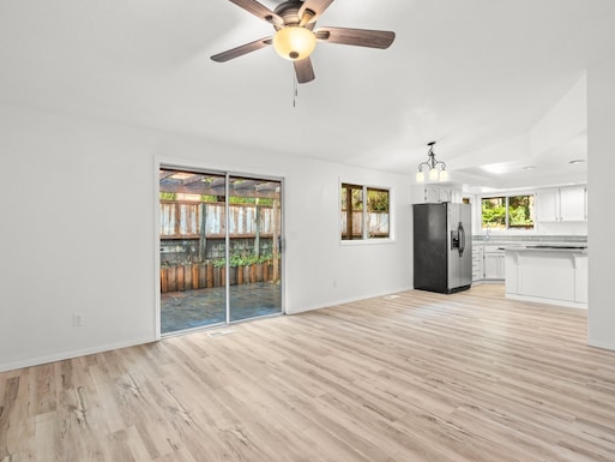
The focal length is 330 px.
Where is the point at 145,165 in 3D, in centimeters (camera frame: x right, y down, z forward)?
(-188, -75, 369)

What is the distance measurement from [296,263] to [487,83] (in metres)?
3.29

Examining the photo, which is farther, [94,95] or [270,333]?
[270,333]

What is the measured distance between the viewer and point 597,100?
3.51 m

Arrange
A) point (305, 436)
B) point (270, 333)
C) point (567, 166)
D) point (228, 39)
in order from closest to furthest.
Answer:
point (305, 436) < point (228, 39) < point (270, 333) < point (567, 166)

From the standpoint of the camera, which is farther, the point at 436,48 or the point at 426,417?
the point at 436,48

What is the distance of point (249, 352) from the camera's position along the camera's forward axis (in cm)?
337

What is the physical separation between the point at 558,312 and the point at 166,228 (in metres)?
5.72

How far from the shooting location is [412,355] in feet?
10.8

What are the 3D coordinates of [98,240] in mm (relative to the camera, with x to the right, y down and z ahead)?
(-2233, 107, 3364)

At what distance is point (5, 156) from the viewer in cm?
289

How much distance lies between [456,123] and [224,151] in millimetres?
3160

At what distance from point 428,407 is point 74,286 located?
135 inches

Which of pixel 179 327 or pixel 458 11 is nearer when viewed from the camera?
pixel 458 11

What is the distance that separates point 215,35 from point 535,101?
154 inches

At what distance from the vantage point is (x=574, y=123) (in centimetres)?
399

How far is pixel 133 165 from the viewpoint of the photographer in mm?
3602

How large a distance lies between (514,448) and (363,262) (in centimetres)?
432

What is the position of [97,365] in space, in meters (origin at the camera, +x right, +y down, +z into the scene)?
(-2.01, 1.28, 2.98)

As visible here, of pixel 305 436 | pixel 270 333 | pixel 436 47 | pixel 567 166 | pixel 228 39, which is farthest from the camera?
pixel 567 166

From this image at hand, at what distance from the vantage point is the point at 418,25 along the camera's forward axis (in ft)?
8.49

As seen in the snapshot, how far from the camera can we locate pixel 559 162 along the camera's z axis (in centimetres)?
537

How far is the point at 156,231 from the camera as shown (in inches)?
148
